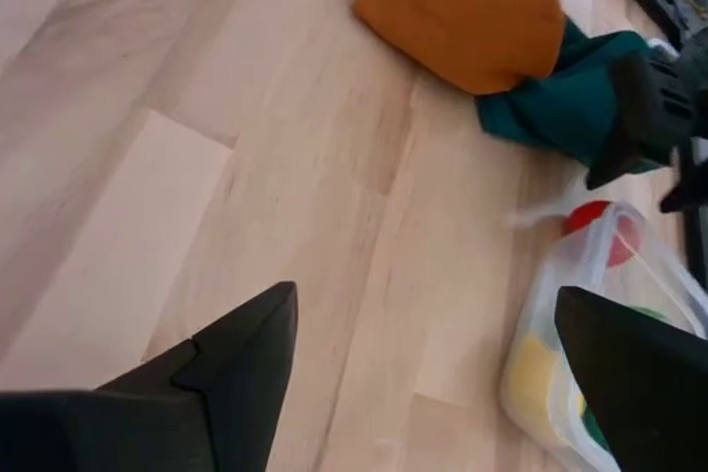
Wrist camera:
Is the red tomato at [631, 237] sitting left or right of the orange cloth at [476, 25] in the photo?

Right

is the robot's gripper to the right of the teal cloth at [553, 114]? (yes/no)

No

Which is it in the photo: is the orange cloth at [476, 25] up or down from the teal cloth at [553, 114]?

Up

Assuming the red tomato at [631, 237] stays put, should the teal cloth at [553, 114] be carried down or up in the picture to reach it?

Down

